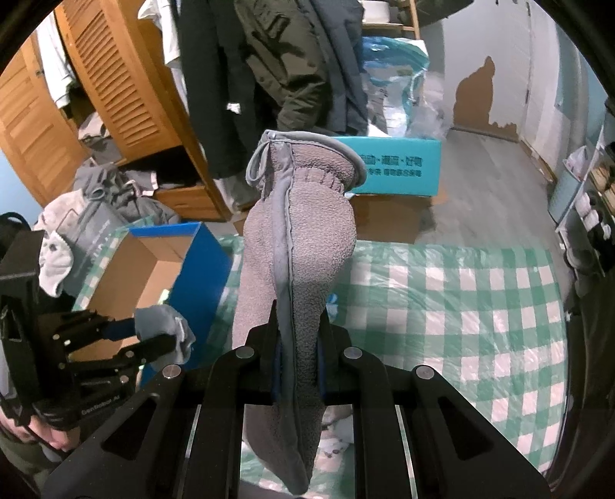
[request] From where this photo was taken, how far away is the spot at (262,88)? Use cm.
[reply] Roughly 50.6 cm.
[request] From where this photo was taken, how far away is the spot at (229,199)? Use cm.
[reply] Roughly 84.8 cm.
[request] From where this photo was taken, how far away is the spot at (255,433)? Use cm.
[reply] Roughly 9.3 cm.
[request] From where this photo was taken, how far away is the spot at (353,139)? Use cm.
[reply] Roughly 46.2 cm.
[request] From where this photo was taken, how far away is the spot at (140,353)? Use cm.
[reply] Roughly 14.2 cm.
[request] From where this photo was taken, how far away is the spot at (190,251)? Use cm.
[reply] Roughly 31.1 cm.
